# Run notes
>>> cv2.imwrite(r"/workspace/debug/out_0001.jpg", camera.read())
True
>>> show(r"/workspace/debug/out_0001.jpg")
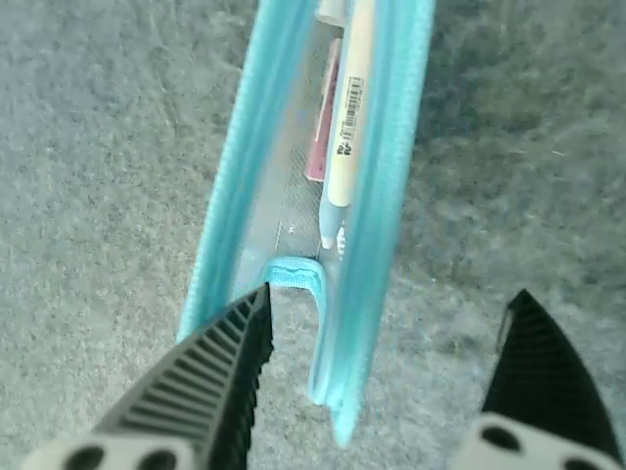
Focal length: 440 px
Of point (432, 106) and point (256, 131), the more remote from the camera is point (432, 106).
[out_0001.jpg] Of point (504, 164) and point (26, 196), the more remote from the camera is point (26, 196).
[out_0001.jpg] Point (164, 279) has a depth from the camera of 26.7 centimeters.
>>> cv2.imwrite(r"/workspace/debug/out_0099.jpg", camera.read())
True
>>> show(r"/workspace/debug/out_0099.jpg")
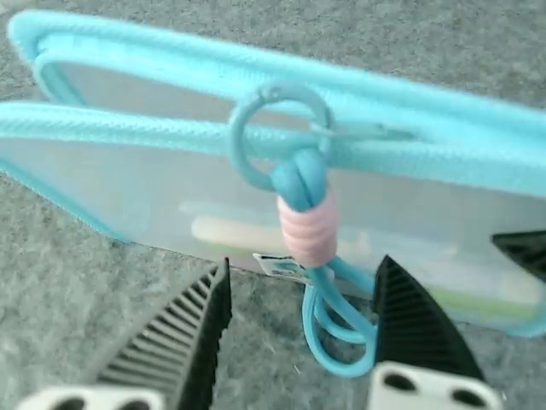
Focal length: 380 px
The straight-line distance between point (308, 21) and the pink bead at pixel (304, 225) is 24.9 centimeters.
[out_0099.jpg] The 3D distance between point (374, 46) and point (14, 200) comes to 25.9 centimeters.
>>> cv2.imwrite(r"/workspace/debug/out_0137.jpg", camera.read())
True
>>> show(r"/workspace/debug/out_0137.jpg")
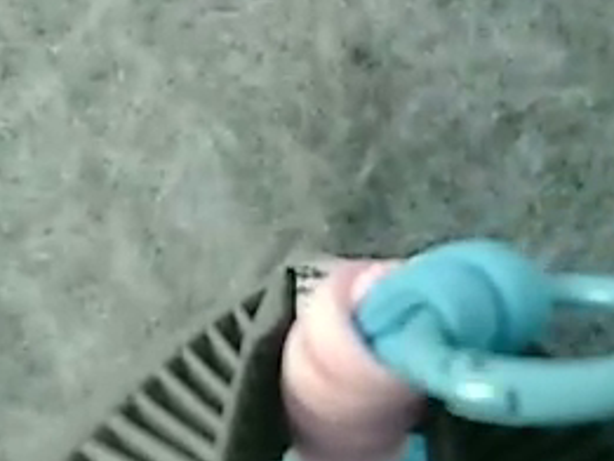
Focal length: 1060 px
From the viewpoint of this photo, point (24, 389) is 15.8 centimeters away.
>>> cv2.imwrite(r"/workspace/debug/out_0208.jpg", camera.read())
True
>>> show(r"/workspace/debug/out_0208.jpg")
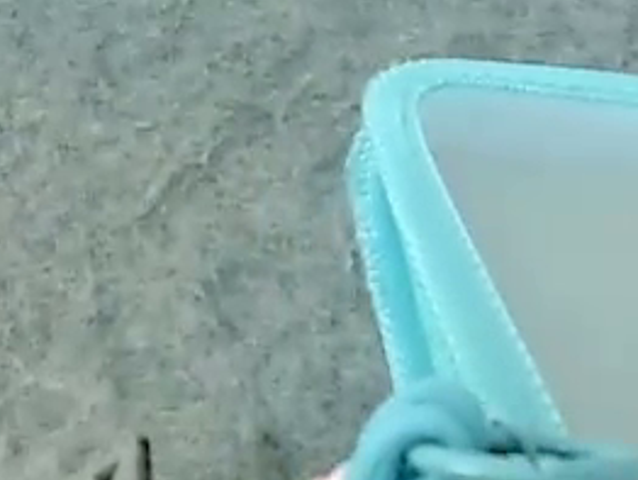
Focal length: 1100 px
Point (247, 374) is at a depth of 23.6 centimeters.
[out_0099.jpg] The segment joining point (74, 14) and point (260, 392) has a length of 33.1 centimeters.
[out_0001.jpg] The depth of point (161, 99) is 24.3 centimeters.
